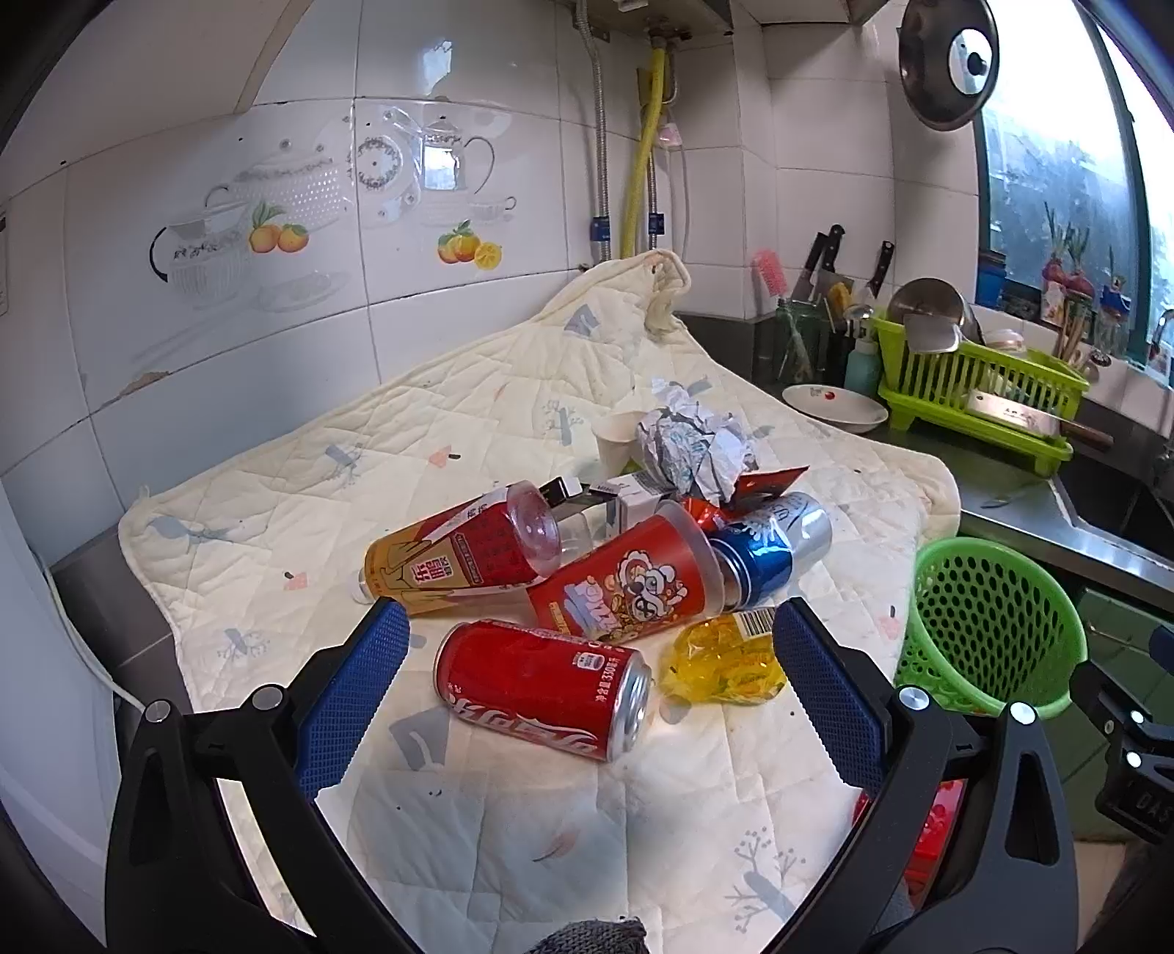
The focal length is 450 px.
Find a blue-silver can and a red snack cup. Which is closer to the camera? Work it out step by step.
Blue-silver can: pixel (771, 544), depth ≈ 30.7 cm
Red snack cup: pixel (624, 588), depth ≈ 27.3 cm
Comparison: 27.3 < 30.7
Answer: red snack cup
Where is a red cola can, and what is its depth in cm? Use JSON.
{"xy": [544, 687], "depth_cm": 21.1}
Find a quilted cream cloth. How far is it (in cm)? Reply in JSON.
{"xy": [470, 412], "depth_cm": 51.6}
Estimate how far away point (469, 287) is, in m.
0.52
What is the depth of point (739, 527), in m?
0.32
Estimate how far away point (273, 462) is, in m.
0.35
